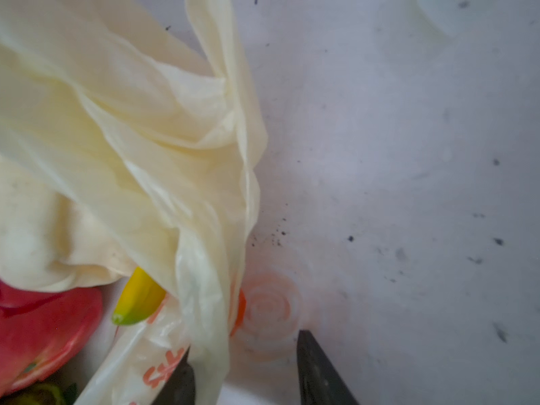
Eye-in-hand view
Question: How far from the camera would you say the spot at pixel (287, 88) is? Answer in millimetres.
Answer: 120 millimetres

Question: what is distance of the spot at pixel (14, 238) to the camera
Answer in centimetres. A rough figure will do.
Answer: 7 centimetres

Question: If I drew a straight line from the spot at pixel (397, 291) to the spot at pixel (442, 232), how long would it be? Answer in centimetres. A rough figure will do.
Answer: 3 centimetres

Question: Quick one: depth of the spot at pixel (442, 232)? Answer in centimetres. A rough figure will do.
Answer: 10 centimetres

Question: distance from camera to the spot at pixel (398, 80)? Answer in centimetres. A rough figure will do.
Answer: 11 centimetres

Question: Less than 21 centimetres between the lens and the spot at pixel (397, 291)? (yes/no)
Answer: yes

